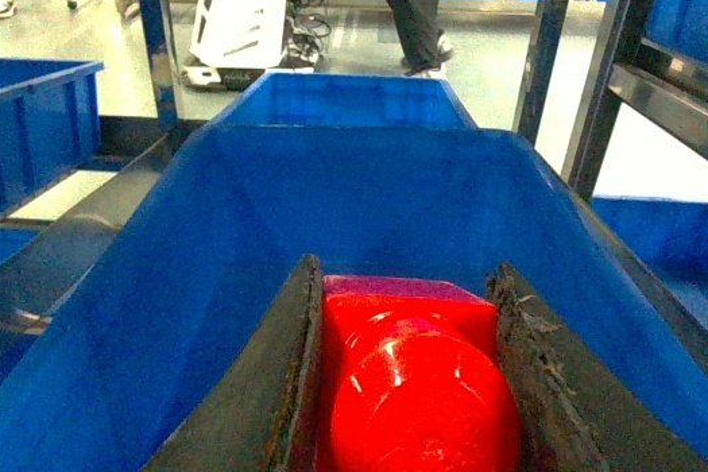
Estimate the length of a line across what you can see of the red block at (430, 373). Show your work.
True size ≈ 2.5 cm
Edges: (320, 373), (500, 373)
Size in the image = 500 − 320 = 180 px
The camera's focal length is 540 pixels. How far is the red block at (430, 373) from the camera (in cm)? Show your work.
Distance = focal length × true size ÷ size in the image = 540 × 2.5 ÷ 180 = 7.5 cm
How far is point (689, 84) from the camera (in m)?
0.736
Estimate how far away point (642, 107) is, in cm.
78.7
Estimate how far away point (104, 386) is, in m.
0.309
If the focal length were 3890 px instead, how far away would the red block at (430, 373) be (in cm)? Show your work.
Distance = focal length × true size ÷ size in the image = 3890 × 2.5 ÷ 180 = 54.0 cm
